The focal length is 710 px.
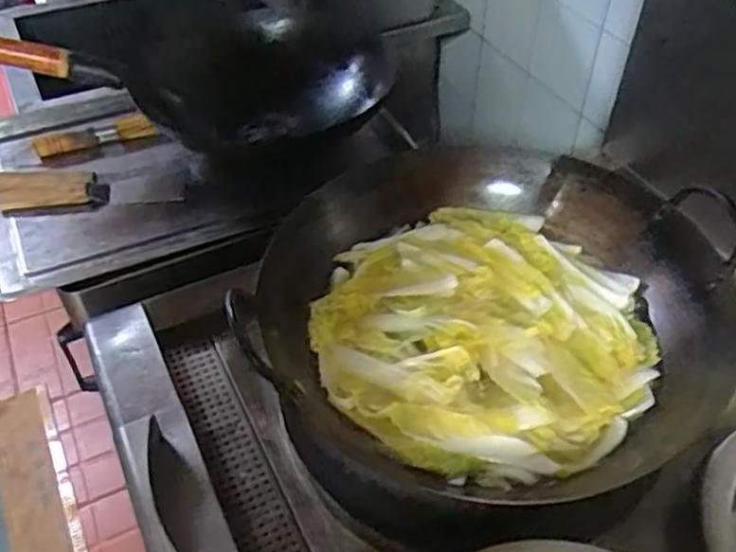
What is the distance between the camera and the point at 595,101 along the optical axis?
1.178 m

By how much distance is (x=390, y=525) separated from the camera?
2.214 ft

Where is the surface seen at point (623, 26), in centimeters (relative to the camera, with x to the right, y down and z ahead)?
(38.9, -38.0, 107.8)

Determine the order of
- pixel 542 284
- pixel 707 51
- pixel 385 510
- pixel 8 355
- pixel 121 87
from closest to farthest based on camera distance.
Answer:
pixel 385 510, pixel 542 284, pixel 707 51, pixel 121 87, pixel 8 355

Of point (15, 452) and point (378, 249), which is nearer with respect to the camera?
point (378, 249)

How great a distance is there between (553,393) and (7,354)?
60.21 inches

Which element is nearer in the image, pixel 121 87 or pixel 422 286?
pixel 422 286

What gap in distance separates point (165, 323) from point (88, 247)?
0.155m

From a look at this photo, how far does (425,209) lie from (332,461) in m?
0.329

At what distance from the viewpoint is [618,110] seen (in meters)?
1.014

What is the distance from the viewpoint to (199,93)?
3.856ft

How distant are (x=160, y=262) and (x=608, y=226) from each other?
52.1 centimetres

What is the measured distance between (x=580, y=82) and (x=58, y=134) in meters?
0.828

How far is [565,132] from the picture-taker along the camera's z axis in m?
1.241

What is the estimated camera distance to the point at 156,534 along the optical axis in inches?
24.97

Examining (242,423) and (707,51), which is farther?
(707,51)

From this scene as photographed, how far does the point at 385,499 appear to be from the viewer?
25.17 inches

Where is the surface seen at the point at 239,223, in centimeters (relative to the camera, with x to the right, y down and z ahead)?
(-16.1, -6.5, 89.3)

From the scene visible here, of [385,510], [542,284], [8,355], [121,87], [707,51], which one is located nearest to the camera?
[385,510]

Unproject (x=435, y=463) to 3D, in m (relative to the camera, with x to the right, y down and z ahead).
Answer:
(0.058, 0.162, 0.612)

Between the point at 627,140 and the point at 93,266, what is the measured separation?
745 millimetres

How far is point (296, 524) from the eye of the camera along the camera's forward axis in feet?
2.232

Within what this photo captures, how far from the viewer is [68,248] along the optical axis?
2.947ft
